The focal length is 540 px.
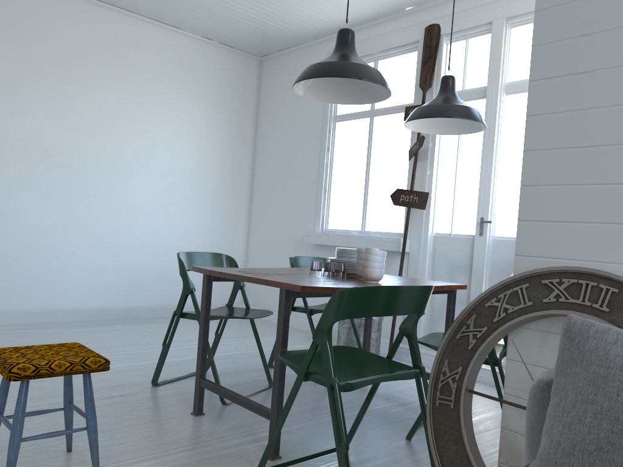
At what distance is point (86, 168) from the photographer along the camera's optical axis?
6.19 meters

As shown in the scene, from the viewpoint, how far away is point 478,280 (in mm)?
5001

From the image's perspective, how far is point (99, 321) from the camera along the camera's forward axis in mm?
6250

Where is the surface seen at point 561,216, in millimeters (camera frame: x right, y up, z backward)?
(1003, 109, -2161)

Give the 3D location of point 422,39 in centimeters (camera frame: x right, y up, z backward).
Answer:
(116, 212, -561)

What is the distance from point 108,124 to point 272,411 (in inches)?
186

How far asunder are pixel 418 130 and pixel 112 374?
3.18 m

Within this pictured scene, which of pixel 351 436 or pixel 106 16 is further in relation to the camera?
pixel 106 16

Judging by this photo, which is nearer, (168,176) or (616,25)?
(616,25)

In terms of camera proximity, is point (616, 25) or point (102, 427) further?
point (102, 427)

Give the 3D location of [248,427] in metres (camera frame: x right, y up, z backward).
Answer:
(-0.38, -1.11, -3.25)

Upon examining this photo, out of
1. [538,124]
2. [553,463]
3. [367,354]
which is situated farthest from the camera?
[367,354]

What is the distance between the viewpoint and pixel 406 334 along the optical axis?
2729 mm

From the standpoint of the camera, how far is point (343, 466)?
220cm

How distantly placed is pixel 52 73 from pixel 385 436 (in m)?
5.17

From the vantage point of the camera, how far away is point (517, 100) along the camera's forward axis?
4886 mm

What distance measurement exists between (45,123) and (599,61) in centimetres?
555

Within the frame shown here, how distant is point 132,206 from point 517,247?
529cm

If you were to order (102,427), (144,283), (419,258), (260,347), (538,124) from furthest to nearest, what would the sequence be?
1. (144,283)
2. (419,258)
3. (260,347)
4. (102,427)
5. (538,124)

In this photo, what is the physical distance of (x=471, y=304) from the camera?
7.69 ft

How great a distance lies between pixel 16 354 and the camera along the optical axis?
238 cm

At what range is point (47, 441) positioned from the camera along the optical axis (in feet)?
9.24

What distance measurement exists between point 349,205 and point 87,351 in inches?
167
